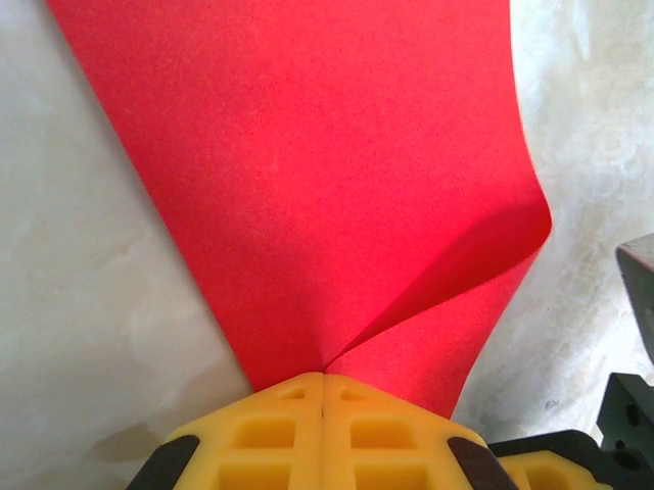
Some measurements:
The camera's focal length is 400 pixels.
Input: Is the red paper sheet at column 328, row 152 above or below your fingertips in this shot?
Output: Above
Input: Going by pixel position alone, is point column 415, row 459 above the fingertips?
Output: No
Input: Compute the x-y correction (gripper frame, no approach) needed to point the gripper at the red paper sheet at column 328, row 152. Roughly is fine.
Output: Right: 1 mm and up: 54 mm
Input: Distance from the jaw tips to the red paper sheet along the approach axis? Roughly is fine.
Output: 10 mm
